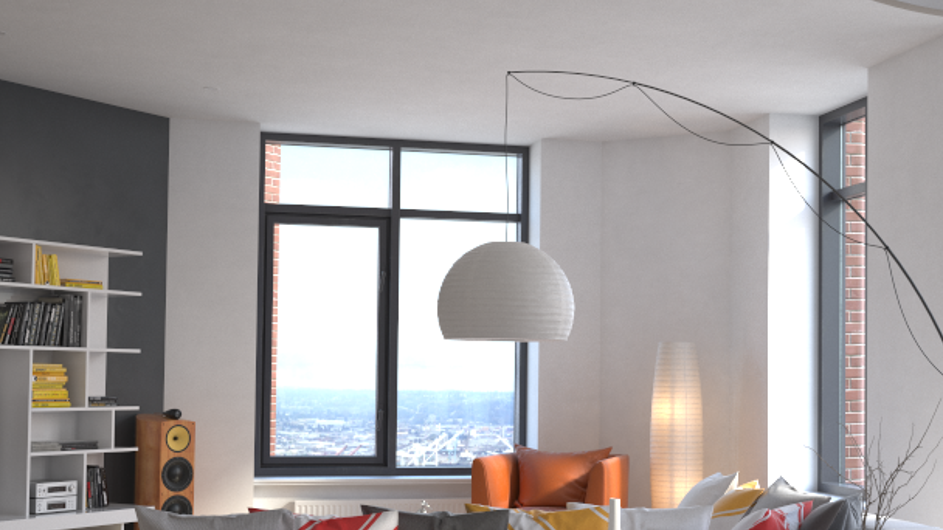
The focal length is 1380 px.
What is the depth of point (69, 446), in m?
8.11
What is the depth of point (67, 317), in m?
8.06
